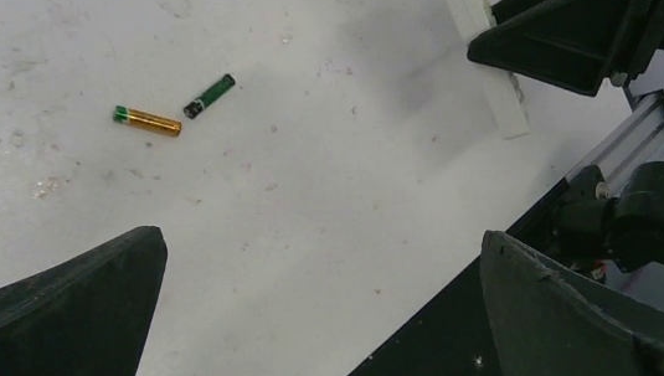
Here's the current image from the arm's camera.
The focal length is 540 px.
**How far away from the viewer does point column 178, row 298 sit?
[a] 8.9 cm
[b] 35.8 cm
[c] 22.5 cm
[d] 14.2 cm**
b

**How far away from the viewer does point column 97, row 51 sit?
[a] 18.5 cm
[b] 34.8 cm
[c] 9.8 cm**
b

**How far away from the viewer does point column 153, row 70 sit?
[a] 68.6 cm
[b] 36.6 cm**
b

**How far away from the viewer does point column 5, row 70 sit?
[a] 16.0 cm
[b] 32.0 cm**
b

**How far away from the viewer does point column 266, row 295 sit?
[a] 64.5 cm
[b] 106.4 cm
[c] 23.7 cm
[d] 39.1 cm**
d

